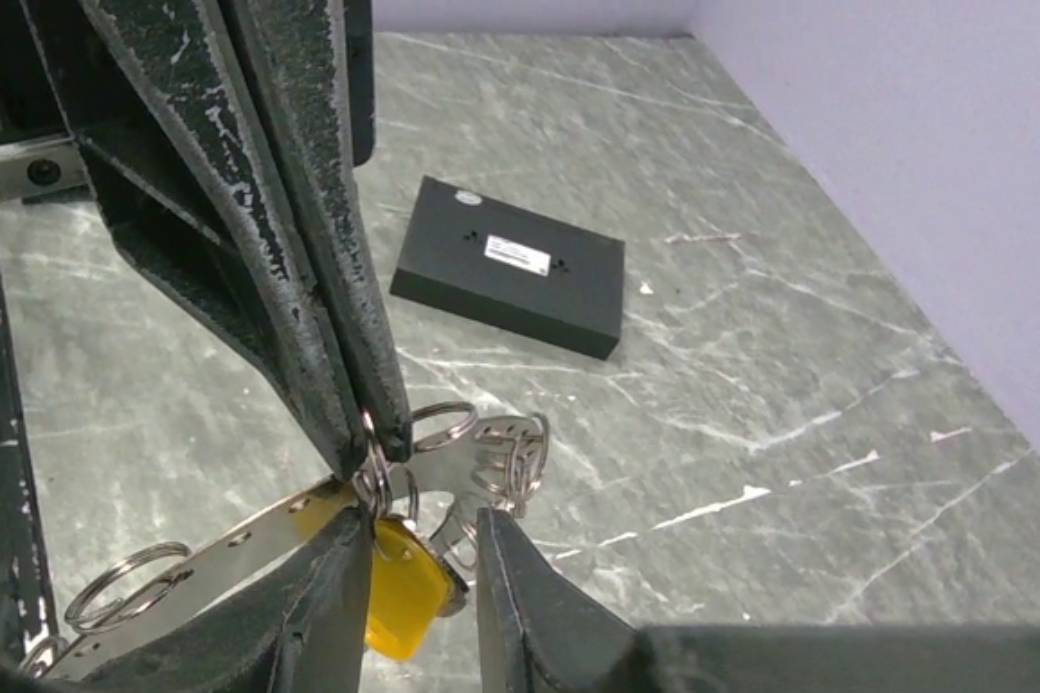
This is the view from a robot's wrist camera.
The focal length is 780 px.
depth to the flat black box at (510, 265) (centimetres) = 54
